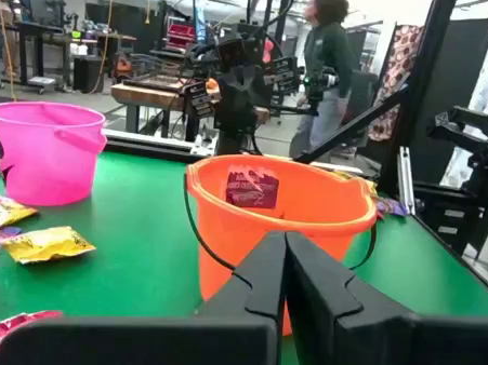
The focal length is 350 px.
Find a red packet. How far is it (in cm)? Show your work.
Pixel: (252, 189)
Edges: (228, 186), (278, 189)
Size in pixels = sqrt((278 - 228)^2 + (189 - 186)^2) = 50 px
Real size ≈ 5.8 cm
Depth = focal length * real size / size in pixels = 350 * 5.8 / 50 = 40.6 cm
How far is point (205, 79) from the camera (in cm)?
59.0
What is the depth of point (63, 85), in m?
4.917
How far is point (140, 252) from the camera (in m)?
0.413
